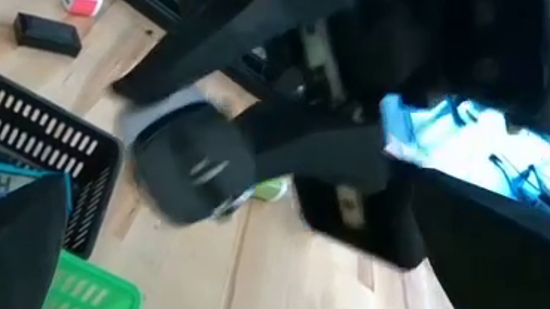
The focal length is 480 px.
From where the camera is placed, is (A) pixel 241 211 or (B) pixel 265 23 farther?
(A) pixel 241 211

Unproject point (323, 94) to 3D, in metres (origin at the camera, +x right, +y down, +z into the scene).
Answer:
(0.018, -0.023, 0.189)

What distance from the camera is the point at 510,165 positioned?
4.28 metres

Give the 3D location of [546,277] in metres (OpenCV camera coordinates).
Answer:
(0.040, 0.018, 0.080)

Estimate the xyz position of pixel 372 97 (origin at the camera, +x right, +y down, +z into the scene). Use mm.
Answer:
(34, -21, 181)

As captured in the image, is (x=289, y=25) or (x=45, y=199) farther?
(x=289, y=25)

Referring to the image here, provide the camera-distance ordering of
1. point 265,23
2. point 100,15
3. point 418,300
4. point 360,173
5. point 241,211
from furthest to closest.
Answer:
point 418,300 → point 100,15 → point 241,211 → point 360,173 → point 265,23

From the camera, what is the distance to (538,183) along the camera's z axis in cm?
407.4

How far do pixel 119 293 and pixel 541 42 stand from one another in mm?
243

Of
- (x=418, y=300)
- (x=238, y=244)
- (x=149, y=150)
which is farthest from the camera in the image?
(x=418, y=300)

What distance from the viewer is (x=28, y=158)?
0.35 m

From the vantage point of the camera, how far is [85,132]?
13.72 inches

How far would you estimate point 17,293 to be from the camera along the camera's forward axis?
0.263ft

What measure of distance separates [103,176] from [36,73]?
15.1 centimetres

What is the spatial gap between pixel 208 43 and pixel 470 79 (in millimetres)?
88

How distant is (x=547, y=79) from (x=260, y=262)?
35.0 centimetres

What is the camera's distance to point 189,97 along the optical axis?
0.436 ft

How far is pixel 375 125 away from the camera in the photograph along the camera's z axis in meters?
0.17

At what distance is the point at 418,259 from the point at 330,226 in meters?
0.04

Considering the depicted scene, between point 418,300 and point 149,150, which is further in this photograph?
point 418,300

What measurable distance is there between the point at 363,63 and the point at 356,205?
0.205 ft

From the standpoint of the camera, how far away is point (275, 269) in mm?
467

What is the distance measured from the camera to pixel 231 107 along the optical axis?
60.1cm
